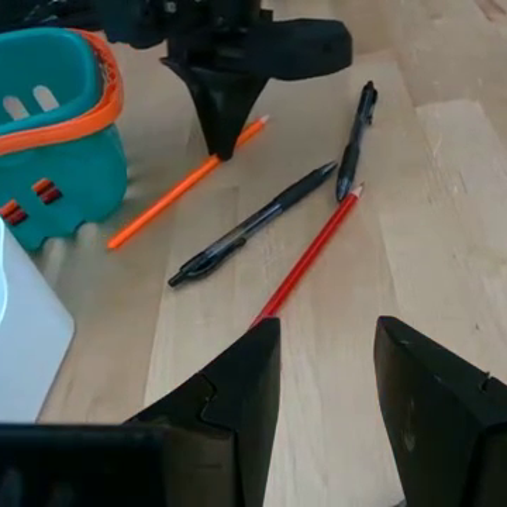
- Sideways bump of the orange pencil located at (113, 240) with the gripper: trailing edge is right or left, camera view?
- right
- If x were measured rightward from the left edge, which of the red pencil located at (338, 216) and the image centre would have the higher x, the centre or the object?
- the object
- If the hand sits mid-frame, which side of it, right or left, has more room to spare because of the red pencil located at (338, 216)?
- left
- Is it true that the orange pencil located at (113, 240) is anywhere but the left half of the image?
- no
